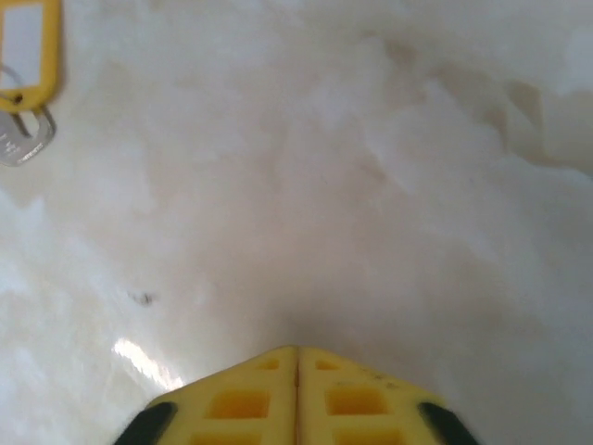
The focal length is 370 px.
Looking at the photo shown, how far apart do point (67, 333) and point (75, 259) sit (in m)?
0.02

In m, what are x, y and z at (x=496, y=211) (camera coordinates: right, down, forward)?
(0.054, -0.004, 0.098)

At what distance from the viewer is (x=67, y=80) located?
0.11 meters

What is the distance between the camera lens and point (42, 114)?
4.43 inches

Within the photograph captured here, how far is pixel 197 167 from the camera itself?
10.6 cm

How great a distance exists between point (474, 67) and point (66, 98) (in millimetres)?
123

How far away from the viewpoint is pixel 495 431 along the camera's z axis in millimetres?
91

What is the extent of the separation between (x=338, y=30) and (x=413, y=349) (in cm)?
9.3

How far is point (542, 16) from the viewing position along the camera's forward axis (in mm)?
103

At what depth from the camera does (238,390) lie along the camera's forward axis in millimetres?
72

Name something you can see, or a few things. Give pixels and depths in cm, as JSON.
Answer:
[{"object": "key", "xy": [14, 148], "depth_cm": 11.2}]

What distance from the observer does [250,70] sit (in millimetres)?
109

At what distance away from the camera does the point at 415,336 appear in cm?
9.5

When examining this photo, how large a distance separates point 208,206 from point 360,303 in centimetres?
5.1

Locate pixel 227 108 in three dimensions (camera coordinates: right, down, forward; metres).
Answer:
(-0.020, -0.035, 0.108)
